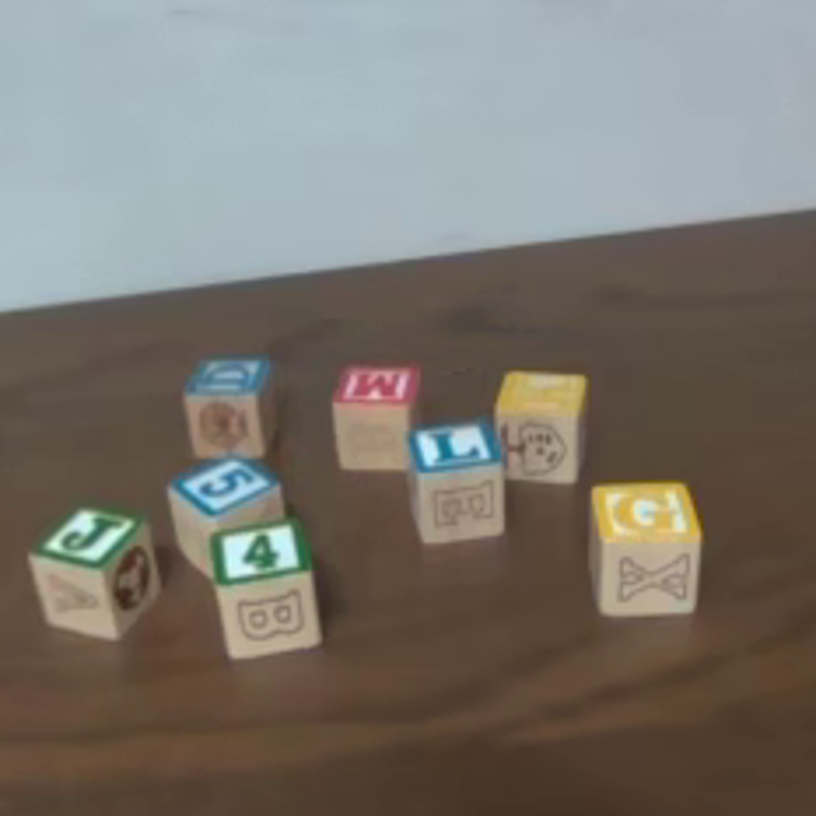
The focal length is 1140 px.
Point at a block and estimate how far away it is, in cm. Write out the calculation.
Position in the image: (642, 513)
Edges: (647, 485), (647, 614)
Size in the image = 614 - 485 = 129 px
Physical size: about 4.1 cm
Depth = focal length * physical size / size in the image = 1140 * 4.1 / 129 = 36.2 cm
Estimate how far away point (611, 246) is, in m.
0.610
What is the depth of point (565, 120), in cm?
59.4
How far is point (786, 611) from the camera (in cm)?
35.2
